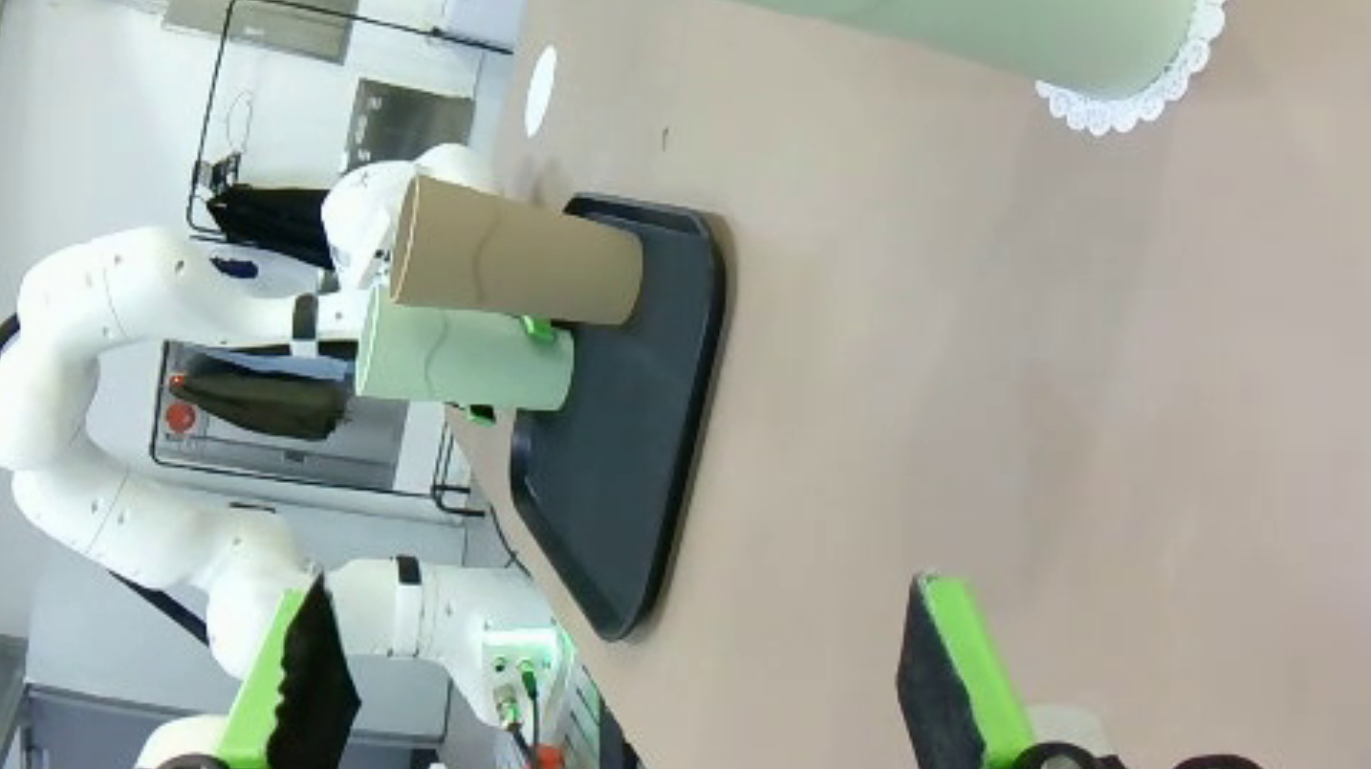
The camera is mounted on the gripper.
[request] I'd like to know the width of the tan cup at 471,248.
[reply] ~7.0 centimeters
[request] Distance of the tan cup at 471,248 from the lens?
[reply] ~63.9 centimeters
